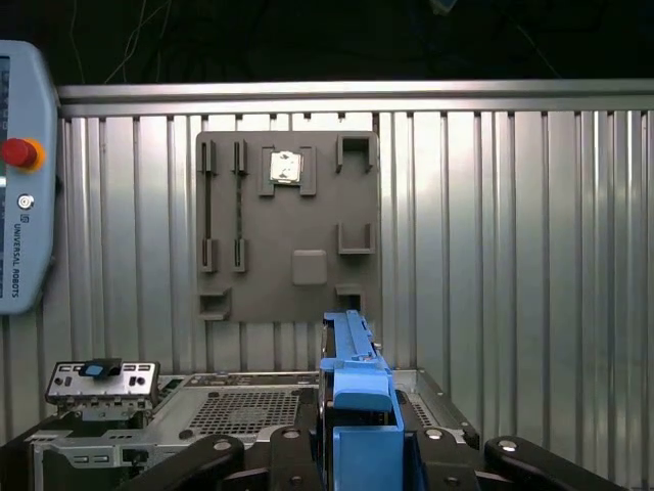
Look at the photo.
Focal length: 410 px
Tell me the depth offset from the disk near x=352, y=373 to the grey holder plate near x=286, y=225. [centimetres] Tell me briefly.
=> Roughly 32.5 centimeters farther from the camera.
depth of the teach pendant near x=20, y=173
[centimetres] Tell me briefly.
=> Roughly 42.8 centimeters.
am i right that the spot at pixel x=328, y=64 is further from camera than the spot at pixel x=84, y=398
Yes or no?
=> yes
